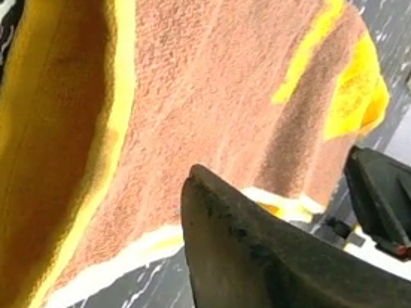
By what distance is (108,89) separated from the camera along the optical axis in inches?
6.02

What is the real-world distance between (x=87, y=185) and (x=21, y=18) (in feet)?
0.145

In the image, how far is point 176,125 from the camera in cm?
23.3

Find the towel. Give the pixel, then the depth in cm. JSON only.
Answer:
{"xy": [191, 75], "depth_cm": 22.2}

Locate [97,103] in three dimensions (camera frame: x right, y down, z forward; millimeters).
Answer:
(-26, -12, 156)

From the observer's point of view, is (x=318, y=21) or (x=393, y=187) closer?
(x=318, y=21)

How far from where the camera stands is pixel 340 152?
522 mm

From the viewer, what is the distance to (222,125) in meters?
0.280

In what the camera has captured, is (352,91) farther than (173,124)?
Yes

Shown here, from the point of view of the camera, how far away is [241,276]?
104 mm

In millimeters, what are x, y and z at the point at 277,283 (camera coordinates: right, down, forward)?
(8, 16, 87)

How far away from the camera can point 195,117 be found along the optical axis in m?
0.246

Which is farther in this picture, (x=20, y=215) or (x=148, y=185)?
(x=148, y=185)

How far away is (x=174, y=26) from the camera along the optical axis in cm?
19.2

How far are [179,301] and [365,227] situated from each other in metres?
0.270

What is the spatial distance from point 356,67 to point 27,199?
0.303 metres

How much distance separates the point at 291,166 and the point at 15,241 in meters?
0.232

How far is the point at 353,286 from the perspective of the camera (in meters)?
0.085
